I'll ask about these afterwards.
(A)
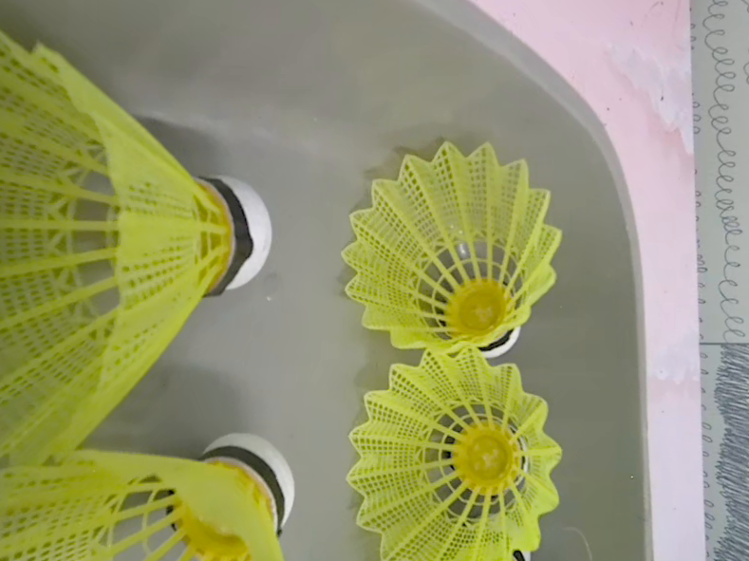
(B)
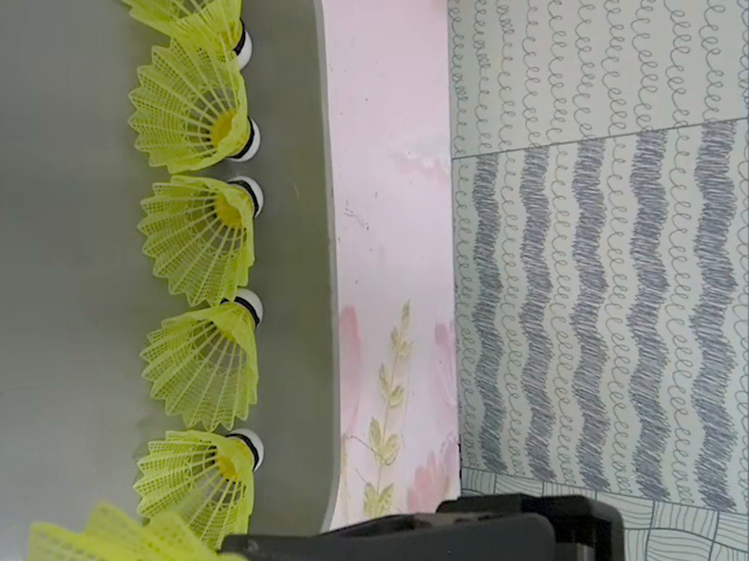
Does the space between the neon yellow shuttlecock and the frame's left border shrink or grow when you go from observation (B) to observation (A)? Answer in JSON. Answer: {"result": "grow"}
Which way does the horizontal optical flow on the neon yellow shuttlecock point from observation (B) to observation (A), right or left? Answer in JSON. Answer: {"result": "right"}
